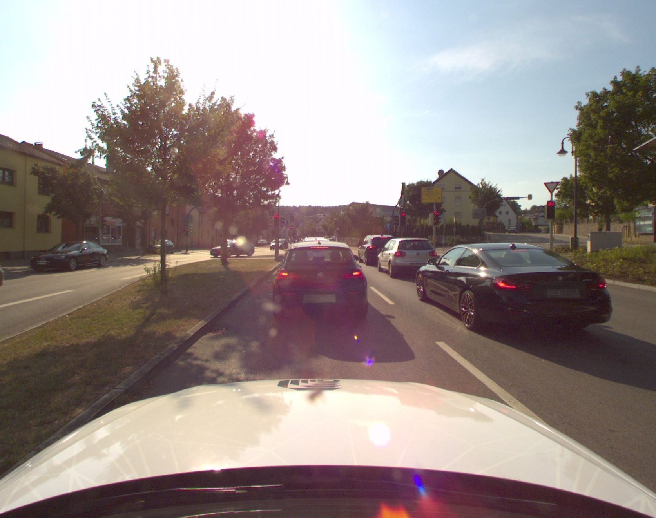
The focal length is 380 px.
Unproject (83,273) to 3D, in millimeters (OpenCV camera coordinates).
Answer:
(-11215, 656, 16644)

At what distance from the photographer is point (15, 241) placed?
23.7m

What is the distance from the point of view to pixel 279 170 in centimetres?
1872

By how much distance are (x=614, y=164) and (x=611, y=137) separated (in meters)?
2.20

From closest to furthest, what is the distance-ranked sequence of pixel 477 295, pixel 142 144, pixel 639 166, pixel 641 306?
pixel 477 295
pixel 142 144
pixel 641 306
pixel 639 166

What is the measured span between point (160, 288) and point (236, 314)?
3.95m

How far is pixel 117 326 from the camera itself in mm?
5829

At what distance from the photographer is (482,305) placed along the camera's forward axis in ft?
19.1

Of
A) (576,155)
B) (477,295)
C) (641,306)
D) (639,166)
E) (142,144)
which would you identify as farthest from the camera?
(576,155)

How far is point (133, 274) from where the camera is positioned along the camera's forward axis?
16044 mm

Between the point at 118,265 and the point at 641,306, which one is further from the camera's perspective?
the point at 118,265

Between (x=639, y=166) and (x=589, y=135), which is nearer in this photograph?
(x=639, y=166)

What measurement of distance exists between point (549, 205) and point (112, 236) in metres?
38.2

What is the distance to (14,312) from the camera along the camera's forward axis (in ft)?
25.3

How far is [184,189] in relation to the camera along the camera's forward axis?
8.52 metres

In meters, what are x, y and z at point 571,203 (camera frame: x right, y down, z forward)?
(16.50, -3.78, 27.00)

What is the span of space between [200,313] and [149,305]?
1.57 meters

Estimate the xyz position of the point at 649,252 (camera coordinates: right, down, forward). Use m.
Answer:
(12.61, -0.30, 15.93)

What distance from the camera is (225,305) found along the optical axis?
25.6ft

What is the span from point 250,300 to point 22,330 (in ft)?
14.7

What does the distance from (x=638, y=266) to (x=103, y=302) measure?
54.1 ft

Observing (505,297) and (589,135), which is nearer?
(505,297)

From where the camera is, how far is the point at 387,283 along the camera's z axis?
40.8 ft
